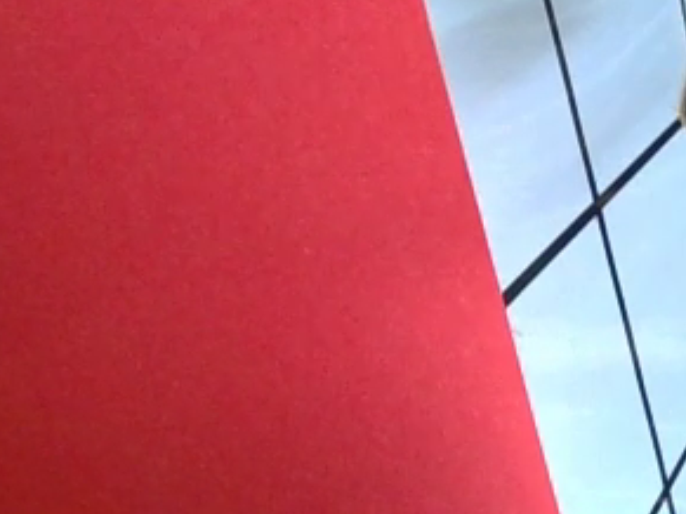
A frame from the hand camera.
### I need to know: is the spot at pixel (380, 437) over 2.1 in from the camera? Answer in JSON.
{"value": true}

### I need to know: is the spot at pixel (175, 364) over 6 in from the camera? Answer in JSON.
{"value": false}

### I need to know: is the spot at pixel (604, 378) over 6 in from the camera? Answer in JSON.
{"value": true}

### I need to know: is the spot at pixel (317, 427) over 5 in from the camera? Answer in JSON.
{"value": false}

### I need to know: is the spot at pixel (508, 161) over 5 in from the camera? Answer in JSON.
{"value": true}

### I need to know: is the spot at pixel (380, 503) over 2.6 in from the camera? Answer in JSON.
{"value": true}

